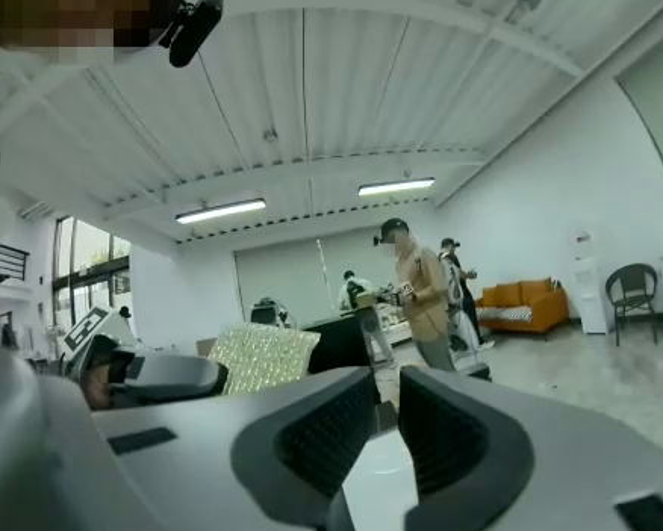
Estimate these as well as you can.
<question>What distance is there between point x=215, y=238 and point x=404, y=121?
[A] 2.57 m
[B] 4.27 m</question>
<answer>B</answer>
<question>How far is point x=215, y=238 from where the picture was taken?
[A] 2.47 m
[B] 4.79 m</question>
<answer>B</answer>
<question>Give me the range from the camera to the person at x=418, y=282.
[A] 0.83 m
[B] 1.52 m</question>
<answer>B</answer>
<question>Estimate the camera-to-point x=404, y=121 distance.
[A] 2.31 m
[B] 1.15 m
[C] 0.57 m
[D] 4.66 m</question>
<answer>A</answer>
